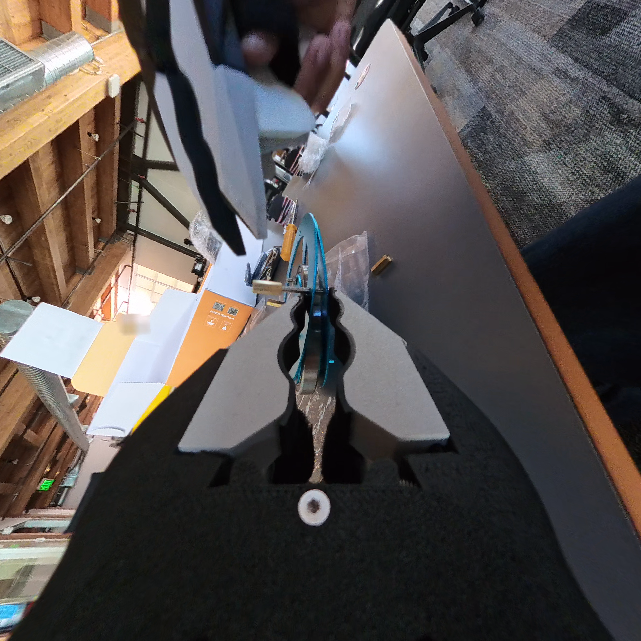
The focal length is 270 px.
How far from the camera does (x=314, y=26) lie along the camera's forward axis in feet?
0.524

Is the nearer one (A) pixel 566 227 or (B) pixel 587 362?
(B) pixel 587 362

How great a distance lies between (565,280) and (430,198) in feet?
0.517

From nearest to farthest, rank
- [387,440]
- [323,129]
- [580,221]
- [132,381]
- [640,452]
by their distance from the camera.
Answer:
[387,440]
[580,221]
[323,129]
[640,452]
[132,381]

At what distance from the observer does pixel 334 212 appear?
12.28 inches

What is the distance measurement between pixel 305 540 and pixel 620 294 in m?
0.283

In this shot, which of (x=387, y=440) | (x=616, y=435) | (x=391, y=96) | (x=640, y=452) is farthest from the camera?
(x=640, y=452)

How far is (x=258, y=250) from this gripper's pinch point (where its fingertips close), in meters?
0.501

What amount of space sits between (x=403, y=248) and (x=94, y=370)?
4.690 ft

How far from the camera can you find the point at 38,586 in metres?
3.354

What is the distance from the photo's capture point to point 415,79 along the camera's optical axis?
255mm

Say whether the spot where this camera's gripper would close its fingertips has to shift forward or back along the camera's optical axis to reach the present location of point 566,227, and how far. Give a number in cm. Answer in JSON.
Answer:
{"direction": "forward", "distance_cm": 10.3}

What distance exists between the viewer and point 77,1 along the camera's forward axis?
10.862 feet

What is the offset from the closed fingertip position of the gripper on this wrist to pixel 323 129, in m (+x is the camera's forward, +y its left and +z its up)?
(0.356, -0.005, 0.346)

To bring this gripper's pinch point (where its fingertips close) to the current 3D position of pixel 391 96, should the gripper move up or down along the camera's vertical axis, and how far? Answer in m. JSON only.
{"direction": "up", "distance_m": 0.228}

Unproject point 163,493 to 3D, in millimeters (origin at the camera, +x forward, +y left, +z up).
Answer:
(55, 32, -35)

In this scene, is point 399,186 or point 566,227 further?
point 566,227

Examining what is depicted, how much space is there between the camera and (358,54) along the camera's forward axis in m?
1.665

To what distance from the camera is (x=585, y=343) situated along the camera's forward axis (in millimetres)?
219

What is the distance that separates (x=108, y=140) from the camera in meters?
4.777

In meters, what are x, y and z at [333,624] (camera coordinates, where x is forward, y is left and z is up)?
(0.038, -0.002, -0.042)

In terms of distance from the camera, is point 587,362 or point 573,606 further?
point 587,362

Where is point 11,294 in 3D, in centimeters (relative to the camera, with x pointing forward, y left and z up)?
(430.1, 494.1, 41.4)

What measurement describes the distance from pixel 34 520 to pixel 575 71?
839.6 cm

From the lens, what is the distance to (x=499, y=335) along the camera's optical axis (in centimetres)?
11.0

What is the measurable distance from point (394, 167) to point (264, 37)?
0.464 feet

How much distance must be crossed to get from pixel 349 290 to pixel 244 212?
0.113 m
